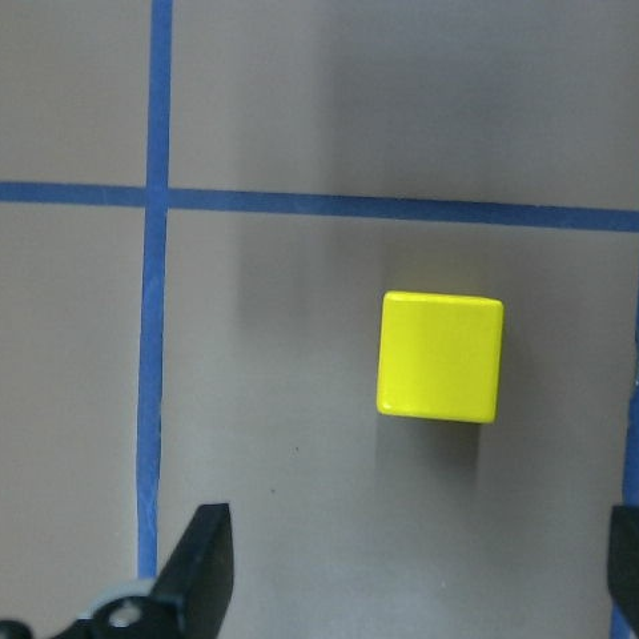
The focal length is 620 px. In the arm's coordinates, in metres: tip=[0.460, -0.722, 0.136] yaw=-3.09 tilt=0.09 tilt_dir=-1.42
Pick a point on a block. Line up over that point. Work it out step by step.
Block: at (439, 340)
Where the gripper would land: (399, 384)
Offset right in the picture: about 0.017 m
Offset up in the picture: about 0.019 m
Picture right, in the arm's axes = (cos(yaw), sin(yaw)) = (cos(-3.09), sin(-3.09)) = (-0.999, -0.052)
Picture up, in the arm's axes = (-sin(yaw), cos(yaw)) = (0.052, -0.999)
Move = offset right * picture right + offset up * picture up = 0.017 * (-0.999, -0.052) + 0.019 * (0.052, -0.999) = (-0.016, -0.020) m
Target = tip + move = (0.460, -0.722) + (-0.016, -0.020) = (0.444, -0.742) m
Distance to move = sqrt((-0.016)^2 + (-0.020)^2) = 0.026 m
Lined up before the move (within 0.02 m)? 0.026 >= 0.02, so no
